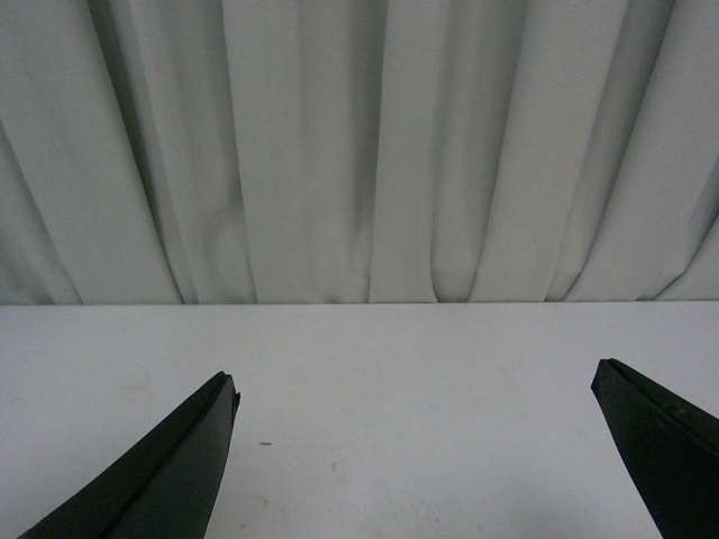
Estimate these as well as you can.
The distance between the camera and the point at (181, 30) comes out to 0.391 metres.
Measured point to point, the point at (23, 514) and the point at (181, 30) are 0.417 metres apart.
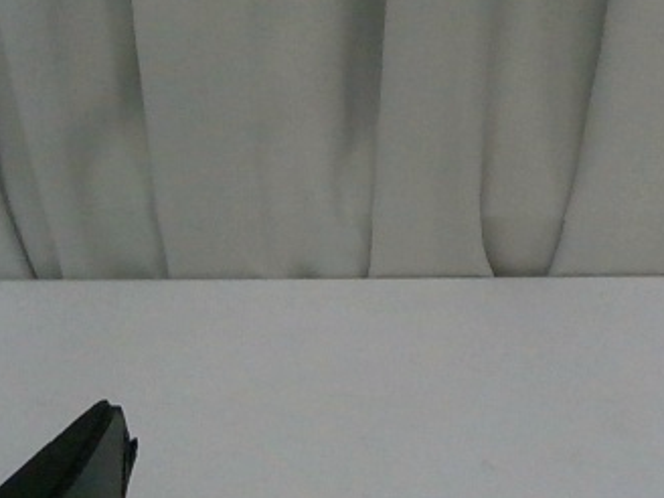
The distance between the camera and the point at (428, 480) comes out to 0.420 metres.
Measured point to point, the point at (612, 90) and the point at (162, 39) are 0.258 metres apart.
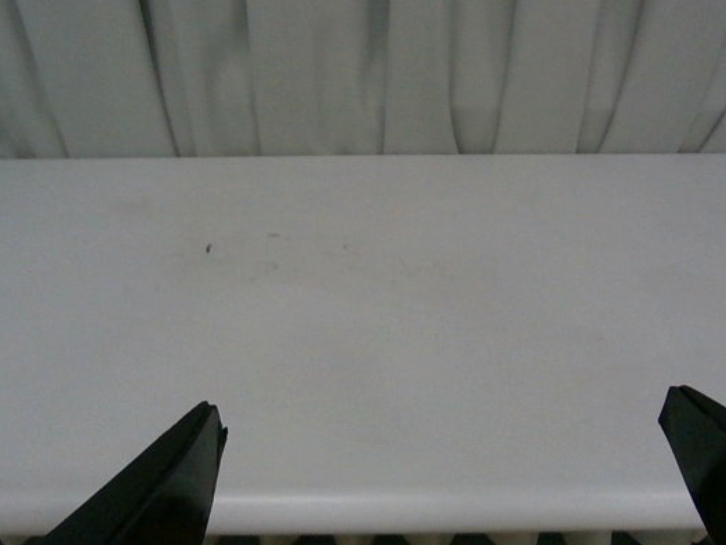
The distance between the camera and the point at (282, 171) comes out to 0.686 metres.
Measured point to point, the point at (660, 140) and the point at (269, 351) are 0.551 metres apart.
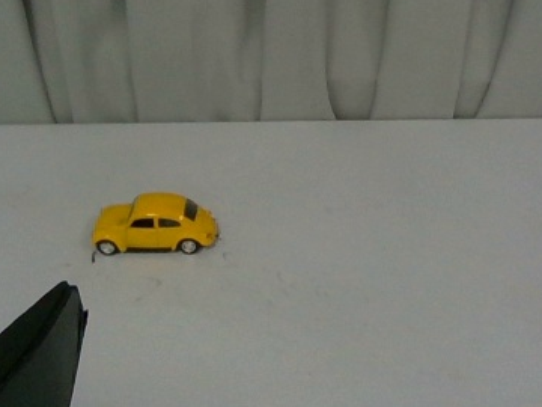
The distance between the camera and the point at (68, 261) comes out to 0.494 metres.
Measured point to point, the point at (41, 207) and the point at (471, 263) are 0.386 metres apart.
